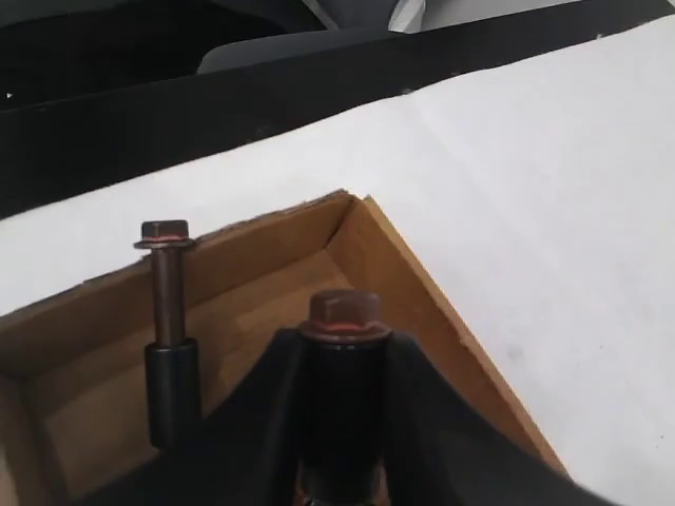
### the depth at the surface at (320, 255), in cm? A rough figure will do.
The surface at (320, 255) is at a depth of 25 cm.

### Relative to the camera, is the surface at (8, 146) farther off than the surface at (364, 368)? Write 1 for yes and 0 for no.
1

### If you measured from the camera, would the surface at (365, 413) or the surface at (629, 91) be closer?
Between the surface at (629, 91) and the surface at (365, 413), the nearer to the camera turns out to be the surface at (365, 413).

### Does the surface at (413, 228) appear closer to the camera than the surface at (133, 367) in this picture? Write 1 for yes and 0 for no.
0

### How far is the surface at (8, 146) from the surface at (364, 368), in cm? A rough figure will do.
The 3D distance between the surface at (8, 146) and the surface at (364, 368) comes to 22 cm.

